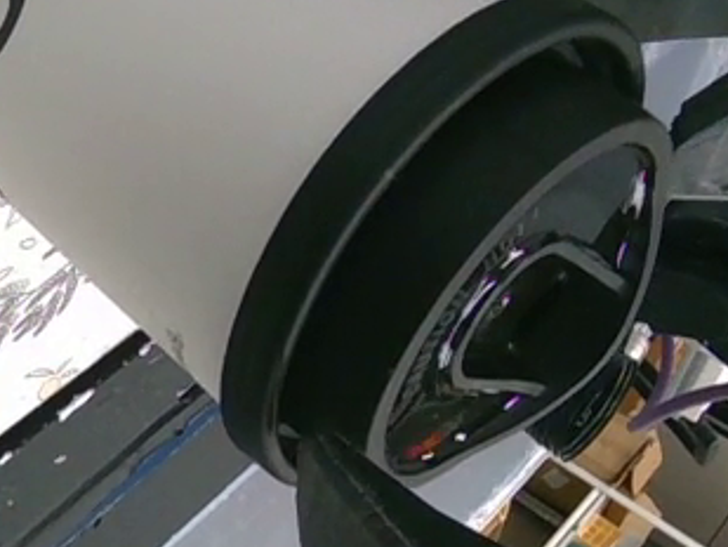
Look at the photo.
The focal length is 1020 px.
1. What is the distance between the camera and pixel x=328, y=300?
6 inches.
2. How far back from the lens is pixel x=512, y=406?
7 inches.
3. Estimate how far pixel x=616, y=298 lies from pixel x=512, y=406 in the physical scene.
1 inch.
4. what depth is pixel x=31, y=524 at
13 inches.
5. How far off is pixel x=616, y=298 from whoever took this picture?
7 inches.
